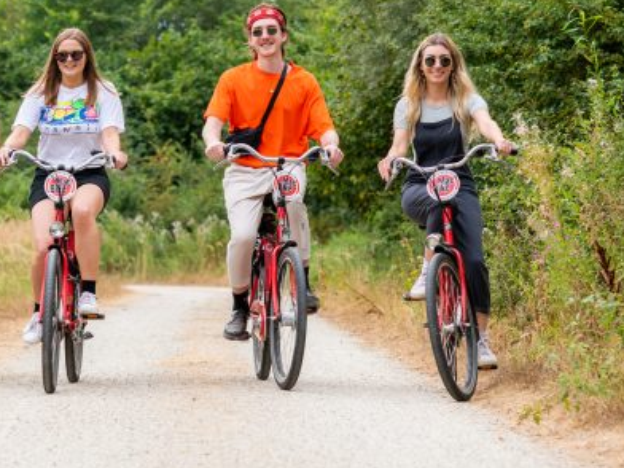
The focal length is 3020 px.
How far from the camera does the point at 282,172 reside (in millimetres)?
18435

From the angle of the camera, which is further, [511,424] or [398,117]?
[398,117]

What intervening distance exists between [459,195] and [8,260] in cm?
2393

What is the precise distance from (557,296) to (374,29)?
23.7 meters

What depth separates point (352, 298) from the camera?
35.6 metres

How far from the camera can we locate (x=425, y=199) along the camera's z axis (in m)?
17.8

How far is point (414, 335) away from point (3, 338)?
4883 mm

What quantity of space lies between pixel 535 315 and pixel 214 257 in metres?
43.9

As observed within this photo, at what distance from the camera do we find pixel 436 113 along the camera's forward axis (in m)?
18.2

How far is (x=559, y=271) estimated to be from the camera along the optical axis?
17787mm

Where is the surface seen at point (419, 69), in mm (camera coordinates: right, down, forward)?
(650, -997, 18255)

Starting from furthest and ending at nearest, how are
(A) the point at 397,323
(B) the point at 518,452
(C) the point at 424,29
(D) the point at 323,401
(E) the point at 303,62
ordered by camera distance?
(E) the point at 303,62 > (C) the point at 424,29 > (A) the point at 397,323 > (D) the point at 323,401 > (B) the point at 518,452

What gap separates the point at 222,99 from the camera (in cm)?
1876

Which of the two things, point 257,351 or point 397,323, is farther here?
point 397,323

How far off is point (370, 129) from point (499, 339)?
21.2m

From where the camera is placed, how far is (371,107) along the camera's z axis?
137 feet

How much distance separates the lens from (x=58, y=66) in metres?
18.8

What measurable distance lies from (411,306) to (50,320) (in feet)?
31.6

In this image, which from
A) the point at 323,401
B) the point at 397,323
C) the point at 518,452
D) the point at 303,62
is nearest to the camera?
the point at 518,452

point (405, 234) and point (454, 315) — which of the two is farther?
point (405, 234)

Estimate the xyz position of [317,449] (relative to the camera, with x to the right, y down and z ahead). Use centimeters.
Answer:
(2, 95, 1336)

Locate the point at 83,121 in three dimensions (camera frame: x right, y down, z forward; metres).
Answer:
(-1.41, -0.69, 18.62)

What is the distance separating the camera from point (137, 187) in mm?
77507
